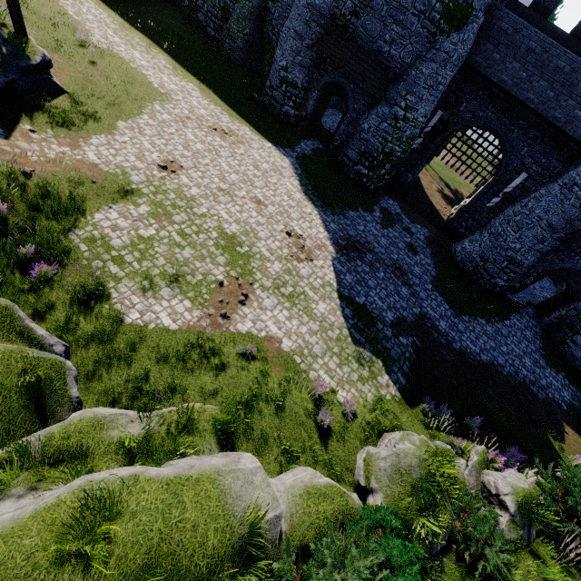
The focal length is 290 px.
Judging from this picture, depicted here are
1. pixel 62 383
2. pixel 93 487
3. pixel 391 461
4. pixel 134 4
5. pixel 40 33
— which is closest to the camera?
pixel 93 487

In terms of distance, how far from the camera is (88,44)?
17844 mm

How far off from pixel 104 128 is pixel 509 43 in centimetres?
2264

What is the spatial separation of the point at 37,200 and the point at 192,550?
1198 cm

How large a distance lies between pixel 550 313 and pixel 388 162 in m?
15.5

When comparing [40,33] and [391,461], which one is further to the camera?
[40,33]

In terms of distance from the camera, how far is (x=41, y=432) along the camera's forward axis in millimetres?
6266

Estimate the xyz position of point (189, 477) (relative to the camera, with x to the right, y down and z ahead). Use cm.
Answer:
(-185, 343, 531)

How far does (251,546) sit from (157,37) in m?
30.5

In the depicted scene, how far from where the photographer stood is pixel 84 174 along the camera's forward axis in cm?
1220

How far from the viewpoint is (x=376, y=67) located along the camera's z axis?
18.2 meters

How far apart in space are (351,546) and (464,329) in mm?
14191

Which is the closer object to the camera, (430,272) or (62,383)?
(62,383)

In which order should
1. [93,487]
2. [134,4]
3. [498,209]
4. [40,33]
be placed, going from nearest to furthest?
[93,487]
[40,33]
[498,209]
[134,4]

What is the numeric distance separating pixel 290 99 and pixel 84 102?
44.4ft

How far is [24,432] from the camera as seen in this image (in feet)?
20.8

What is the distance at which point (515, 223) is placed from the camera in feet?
58.8

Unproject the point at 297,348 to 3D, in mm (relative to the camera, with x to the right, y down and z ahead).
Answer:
(268, 2265, 11414)

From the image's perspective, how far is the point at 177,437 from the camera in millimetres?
7590

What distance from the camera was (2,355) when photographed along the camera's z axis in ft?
21.2

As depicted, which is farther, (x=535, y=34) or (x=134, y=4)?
(x=134, y=4)

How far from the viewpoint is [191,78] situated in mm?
20422

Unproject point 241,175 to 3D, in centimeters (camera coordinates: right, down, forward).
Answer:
(-277, -642, 1625)
